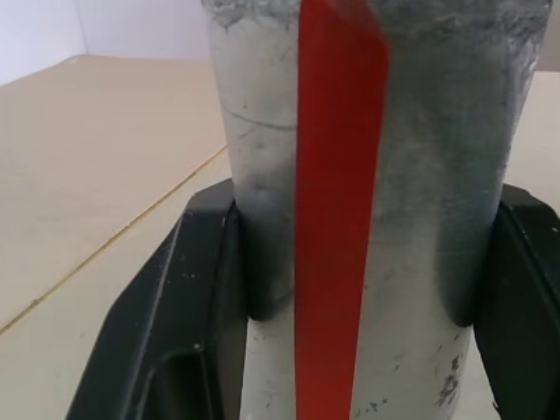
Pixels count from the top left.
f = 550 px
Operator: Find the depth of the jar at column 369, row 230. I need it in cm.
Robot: Roughly 6.8 centimetres from the viewpoint.
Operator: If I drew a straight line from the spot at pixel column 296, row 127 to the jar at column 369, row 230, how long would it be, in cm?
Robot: Somewhere around 1.6 centimetres.
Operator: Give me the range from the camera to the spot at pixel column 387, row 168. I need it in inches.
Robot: 2.5 inches, roughly.
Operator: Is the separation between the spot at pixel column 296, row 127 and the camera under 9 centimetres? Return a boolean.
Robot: True
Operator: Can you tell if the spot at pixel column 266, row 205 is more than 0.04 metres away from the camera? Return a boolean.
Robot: True
